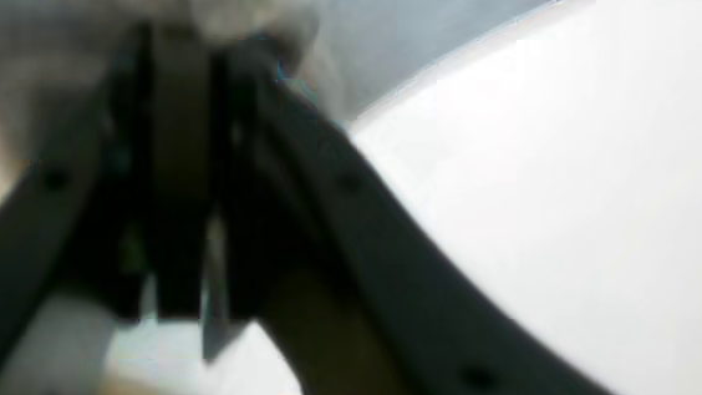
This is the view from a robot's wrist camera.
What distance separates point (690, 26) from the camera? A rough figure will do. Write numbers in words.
twenty-six centimetres
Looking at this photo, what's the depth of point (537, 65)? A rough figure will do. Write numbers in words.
twenty-six centimetres
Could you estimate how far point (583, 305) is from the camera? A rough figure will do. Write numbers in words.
thirty centimetres
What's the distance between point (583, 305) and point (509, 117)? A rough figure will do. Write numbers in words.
nine centimetres
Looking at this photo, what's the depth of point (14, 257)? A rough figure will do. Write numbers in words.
seven centimetres
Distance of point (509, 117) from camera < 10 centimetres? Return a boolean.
false
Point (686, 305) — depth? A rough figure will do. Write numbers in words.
thirty-one centimetres
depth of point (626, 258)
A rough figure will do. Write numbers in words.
thirty centimetres
